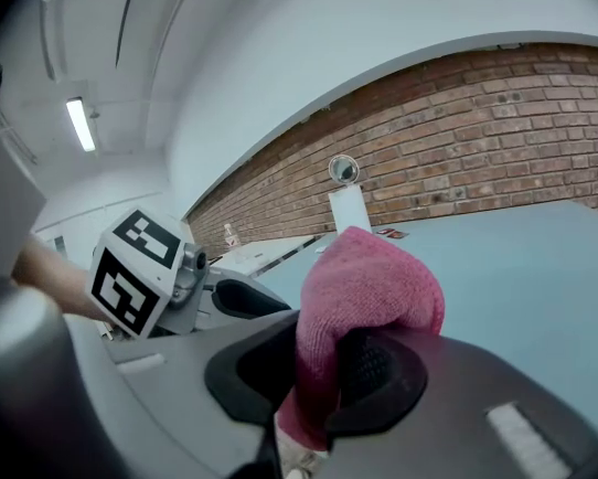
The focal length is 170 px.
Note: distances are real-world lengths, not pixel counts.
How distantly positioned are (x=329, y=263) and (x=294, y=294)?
13.00 inches

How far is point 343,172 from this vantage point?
65.2cm

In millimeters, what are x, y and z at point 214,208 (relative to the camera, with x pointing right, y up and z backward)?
(-1104, 395, -2056)

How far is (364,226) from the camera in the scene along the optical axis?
23.35 inches

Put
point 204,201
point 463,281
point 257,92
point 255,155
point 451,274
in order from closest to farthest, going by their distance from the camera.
point 463,281
point 451,274
point 257,92
point 255,155
point 204,201

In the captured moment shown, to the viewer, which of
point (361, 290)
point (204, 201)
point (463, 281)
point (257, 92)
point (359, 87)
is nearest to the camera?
point (361, 290)

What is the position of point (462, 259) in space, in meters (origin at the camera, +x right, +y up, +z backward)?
(0.356, -0.052, -0.263)

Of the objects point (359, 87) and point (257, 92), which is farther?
point (257, 92)

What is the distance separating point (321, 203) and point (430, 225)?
59.4cm

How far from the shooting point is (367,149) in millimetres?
669

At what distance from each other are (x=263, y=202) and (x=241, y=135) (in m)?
0.535

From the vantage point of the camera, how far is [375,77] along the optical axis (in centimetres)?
47.2

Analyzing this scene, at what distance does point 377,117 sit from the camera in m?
0.582

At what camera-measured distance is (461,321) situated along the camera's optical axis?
0.152 m

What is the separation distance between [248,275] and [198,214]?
253.7 centimetres

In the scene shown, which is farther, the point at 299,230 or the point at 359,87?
the point at 299,230

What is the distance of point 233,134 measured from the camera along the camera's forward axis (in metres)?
1.109

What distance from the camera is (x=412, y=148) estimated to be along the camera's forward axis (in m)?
0.541

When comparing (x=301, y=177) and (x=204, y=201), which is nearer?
(x=301, y=177)

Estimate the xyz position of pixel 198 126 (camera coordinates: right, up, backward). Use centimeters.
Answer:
(-117.1, 123.4, -151.4)

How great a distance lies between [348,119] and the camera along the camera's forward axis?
67.5cm

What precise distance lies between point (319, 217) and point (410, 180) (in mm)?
550
